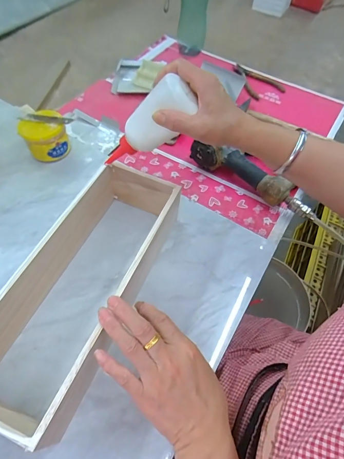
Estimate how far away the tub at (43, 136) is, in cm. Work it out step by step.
Edges: (34, 112), (58, 160)
Actual size ≈ 10.1 cm
Size in pixels = √((58 - 34)² + (160 - 112)²) = 54 px
Focal length ≈ 290 px
Distance from the camera = focal length · actual size / size in pixels = 290 · 10.1 / 54 = 54.2 cm
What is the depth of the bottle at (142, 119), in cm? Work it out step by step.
Edges: (178, 75), (105, 164)
Actual size ≈ 15.5 cm
Size in pixels = √((178 - 105)² + (164 - 75)²) = 115 px
Distance from the camera = focal length · actual size / size in pixels = 290 · 15.5 / 115 = 39.1 cm
